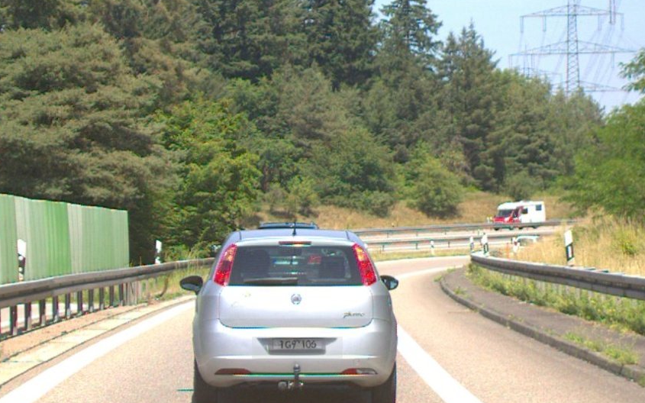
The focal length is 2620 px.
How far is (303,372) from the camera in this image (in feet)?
65.2

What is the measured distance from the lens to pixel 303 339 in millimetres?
19856

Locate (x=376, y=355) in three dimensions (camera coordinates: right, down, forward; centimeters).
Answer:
(41, 117, 1995)

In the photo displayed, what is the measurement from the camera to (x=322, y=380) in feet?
65.2

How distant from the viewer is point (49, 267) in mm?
36179

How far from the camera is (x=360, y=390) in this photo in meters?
20.6

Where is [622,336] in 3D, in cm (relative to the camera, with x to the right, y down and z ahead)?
(377, 168, 3294)

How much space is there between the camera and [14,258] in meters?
33.0

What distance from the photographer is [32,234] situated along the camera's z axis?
35.1 meters

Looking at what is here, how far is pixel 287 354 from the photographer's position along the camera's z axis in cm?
1968

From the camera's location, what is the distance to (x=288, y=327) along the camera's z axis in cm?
1994
